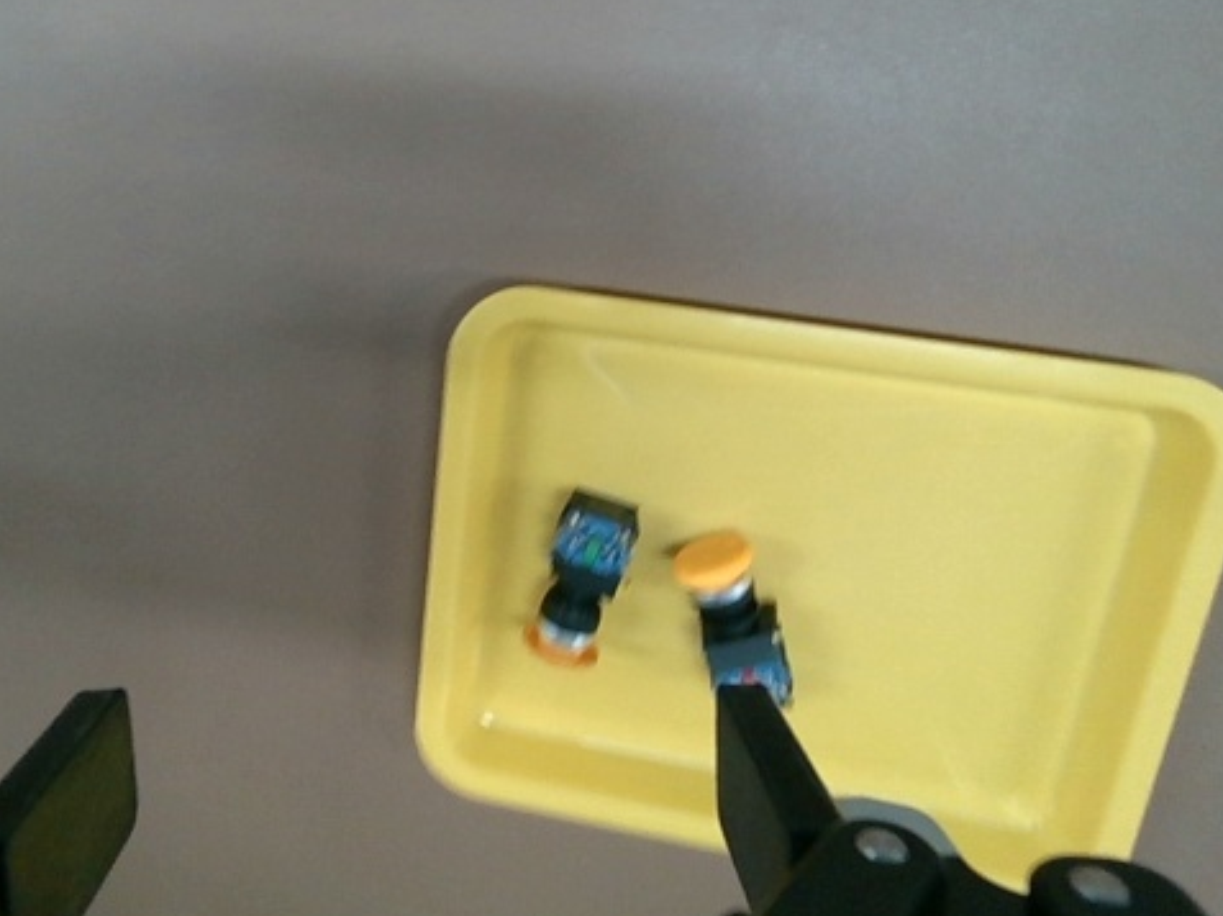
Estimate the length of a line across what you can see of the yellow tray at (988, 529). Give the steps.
Real span ≈ 33.8 cm
Opposite edges: (432, 540), (1197, 642)
Apparent span = √((1197 - 432)² + (642 - 540)²) = 772 px
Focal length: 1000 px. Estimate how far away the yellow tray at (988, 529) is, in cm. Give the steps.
Depth = focal length · real span / apparent span = 1000 · 33.8 / 772 = 43.8 cm
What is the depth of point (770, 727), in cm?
13.2
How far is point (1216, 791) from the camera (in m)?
0.457
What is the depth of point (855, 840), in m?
0.106
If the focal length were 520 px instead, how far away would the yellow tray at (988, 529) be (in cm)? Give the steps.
Depth = focal length · real span / apparent span = 520 · 33.8 / 772 = 22.8 cm
